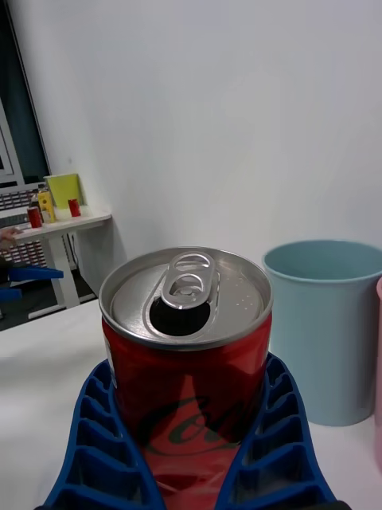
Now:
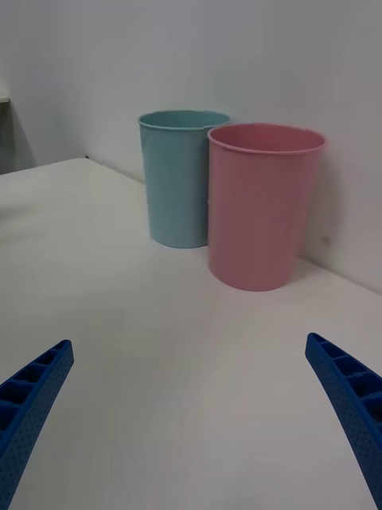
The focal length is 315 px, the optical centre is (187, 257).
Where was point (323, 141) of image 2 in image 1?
out of view
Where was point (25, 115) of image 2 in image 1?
[125, 228]
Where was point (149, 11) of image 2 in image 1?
[260, 137]
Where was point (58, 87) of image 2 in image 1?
[157, 206]
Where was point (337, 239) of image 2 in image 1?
out of view
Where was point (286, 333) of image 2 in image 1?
out of view
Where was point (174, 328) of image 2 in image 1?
out of view
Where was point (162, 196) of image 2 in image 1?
[303, 357]
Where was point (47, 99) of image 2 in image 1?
[146, 216]
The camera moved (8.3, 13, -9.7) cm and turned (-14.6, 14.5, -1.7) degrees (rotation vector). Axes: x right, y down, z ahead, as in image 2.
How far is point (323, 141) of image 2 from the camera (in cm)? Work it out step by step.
Same point in image 1: out of view, so can't triangulate
Depth by eye ≈ 41.9 cm
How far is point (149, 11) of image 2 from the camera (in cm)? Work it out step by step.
Same point in image 1: (260, 137)
Lens distortion: too large to triangulate
Depth by eye ≈ 63.7 cm
